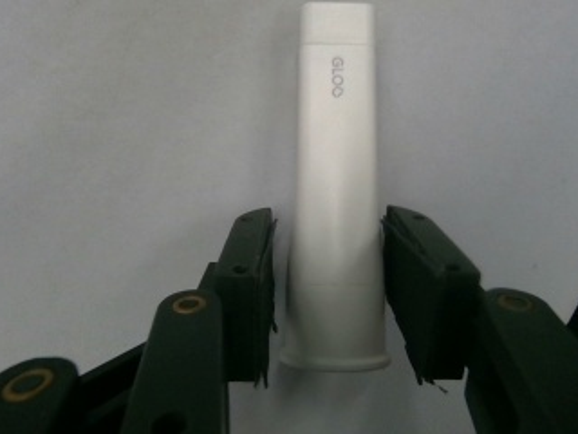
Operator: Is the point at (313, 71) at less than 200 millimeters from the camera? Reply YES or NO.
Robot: YES
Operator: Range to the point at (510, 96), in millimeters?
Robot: about 117 millimeters
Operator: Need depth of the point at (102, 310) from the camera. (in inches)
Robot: about 4.4 inches
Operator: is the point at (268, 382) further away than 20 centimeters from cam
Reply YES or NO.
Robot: NO
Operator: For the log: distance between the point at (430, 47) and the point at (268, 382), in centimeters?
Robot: about 10.9 centimeters
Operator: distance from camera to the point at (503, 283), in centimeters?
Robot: about 11.2 centimeters
